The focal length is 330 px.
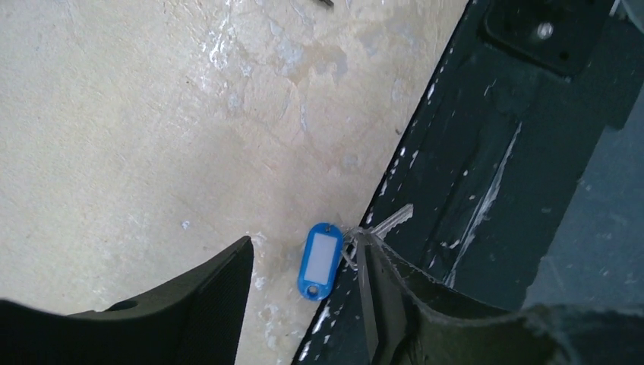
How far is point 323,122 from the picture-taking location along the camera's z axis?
0.676 ft

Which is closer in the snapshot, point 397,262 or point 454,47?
point 397,262

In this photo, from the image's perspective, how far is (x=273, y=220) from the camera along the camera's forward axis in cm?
20.3

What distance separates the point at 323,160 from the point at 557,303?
173 mm

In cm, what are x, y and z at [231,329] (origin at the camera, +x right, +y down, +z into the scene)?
(-3.3, 4.9, 11.0)

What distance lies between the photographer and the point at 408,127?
0.690ft

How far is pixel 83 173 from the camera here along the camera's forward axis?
197mm

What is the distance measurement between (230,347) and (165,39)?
0.185m

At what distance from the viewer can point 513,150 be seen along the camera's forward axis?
0.205 metres

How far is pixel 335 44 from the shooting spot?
0.207m

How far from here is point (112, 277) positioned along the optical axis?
19.7cm

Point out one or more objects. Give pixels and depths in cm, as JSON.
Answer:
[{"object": "small silver key", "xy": [391, 222], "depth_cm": 20.3}, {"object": "mottled beige table", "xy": [113, 113], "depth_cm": 19.9}, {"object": "glossy blue plastic tag", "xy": [320, 261], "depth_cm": 19.8}, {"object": "black base rail", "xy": [471, 190], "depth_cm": 20.5}]

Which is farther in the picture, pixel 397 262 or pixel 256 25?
pixel 256 25

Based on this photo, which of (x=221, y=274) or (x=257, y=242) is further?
(x=257, y=242)

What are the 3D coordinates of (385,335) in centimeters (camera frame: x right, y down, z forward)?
(1.9, 4.8, 10.4)

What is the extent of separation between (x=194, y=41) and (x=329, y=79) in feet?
0.288

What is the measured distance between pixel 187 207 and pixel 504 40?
224 millimetres

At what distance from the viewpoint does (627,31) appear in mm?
210
